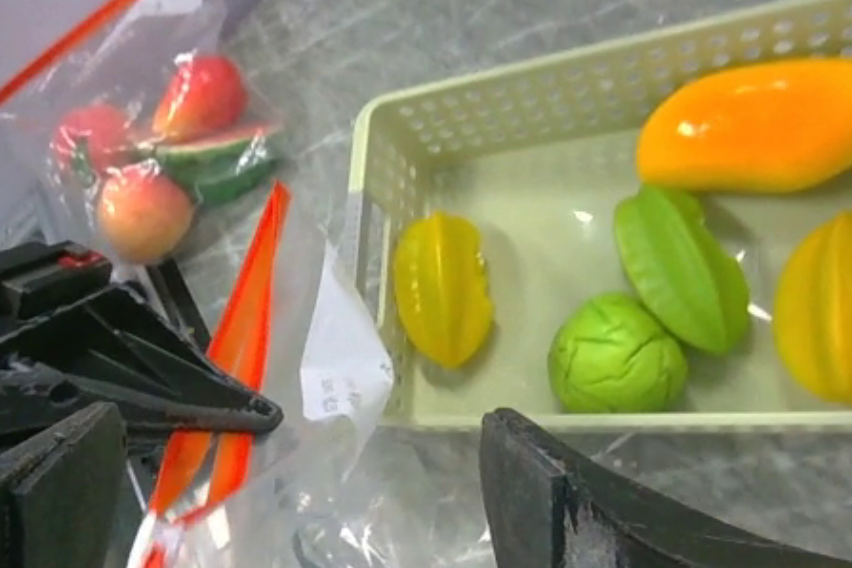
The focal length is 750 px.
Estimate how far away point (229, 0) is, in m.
0.71
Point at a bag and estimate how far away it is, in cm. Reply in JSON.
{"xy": [140, 128], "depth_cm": 60.1}
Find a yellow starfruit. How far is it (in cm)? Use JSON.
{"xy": [445, 309], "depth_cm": 44.5}
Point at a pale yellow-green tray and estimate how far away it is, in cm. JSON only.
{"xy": [521, 147], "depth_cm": 49.8}
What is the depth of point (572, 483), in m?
0.10
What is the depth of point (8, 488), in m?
0.10
